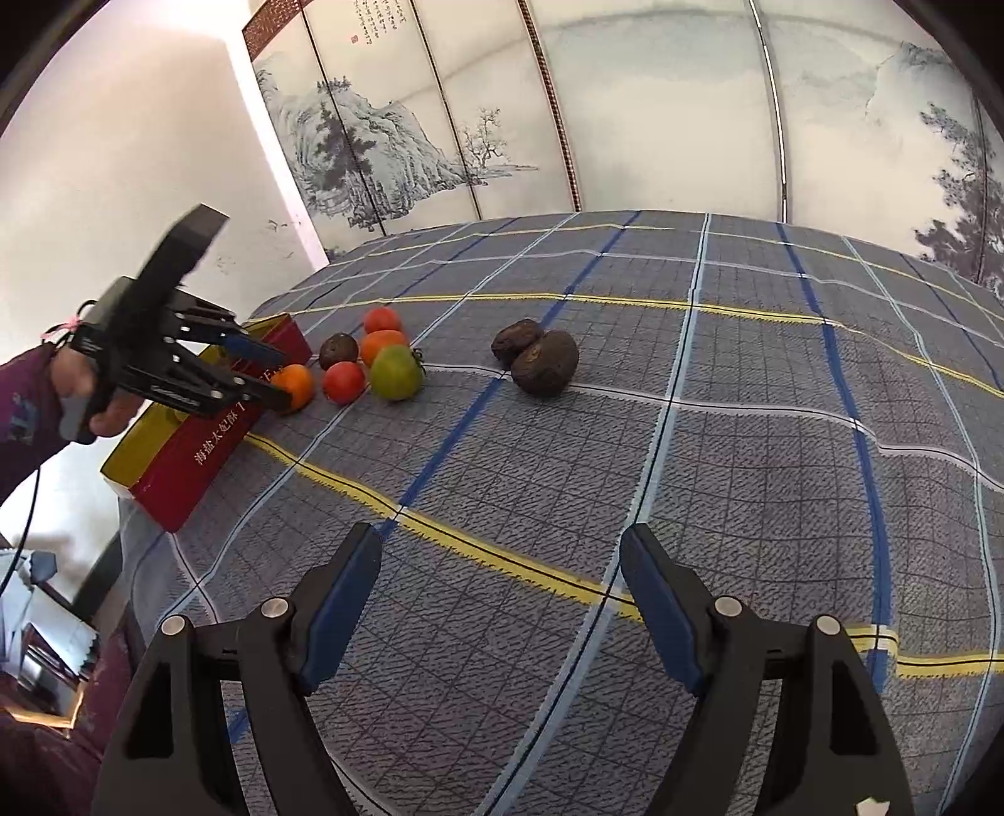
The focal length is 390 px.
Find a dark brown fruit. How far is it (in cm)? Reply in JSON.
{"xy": [545, 366], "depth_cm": 20.1}
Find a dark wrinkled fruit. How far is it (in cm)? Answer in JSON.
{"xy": [521, 335], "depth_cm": 23.1}
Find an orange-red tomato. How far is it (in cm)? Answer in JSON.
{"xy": [343, 381], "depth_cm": 25.4}
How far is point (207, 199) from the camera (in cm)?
116.6
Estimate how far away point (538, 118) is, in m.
0.72
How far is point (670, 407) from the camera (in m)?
0.18
